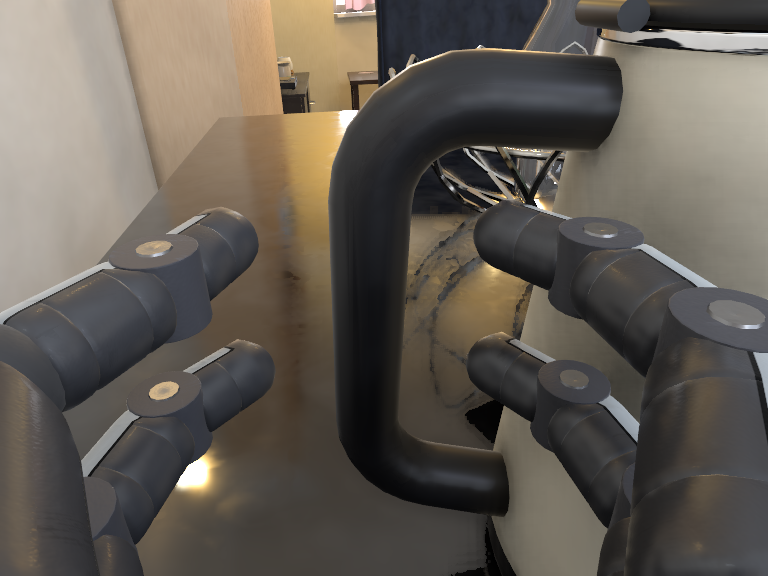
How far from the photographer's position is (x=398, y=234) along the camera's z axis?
0.149 metres

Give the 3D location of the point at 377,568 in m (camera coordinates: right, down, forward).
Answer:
(-0.003, 0.114, 0.219)

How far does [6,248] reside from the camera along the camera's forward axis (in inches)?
42.03

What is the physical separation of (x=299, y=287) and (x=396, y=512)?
8.93 inches

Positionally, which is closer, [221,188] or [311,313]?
[311,313]

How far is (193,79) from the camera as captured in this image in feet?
5.989

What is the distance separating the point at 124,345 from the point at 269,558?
0.562ft

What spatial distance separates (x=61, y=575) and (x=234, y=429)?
10.10 inches

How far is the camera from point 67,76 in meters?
1.370

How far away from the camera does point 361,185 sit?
0.139 meters

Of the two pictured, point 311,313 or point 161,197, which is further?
point 161,197

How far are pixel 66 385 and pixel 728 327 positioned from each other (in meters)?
0.095

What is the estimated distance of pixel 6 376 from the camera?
6.8cm

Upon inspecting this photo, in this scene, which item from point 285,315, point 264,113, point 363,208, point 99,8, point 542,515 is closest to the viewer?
point 363,208

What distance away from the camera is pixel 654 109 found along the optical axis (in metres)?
0.121

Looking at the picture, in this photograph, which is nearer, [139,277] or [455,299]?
[139,277]

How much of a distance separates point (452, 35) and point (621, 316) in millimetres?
1178

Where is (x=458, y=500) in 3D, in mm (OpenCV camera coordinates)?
(27, 77, 197)

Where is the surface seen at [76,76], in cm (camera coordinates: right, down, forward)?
(-80.8, -55.5, 141.9)

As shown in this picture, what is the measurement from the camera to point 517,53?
0.434 feet

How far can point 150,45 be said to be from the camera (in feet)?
5.789

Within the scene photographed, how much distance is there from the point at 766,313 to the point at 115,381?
34.2 centimetres

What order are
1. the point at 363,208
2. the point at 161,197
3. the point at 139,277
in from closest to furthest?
the point at 139,277 → the point at 363,208 → the point at 161,197
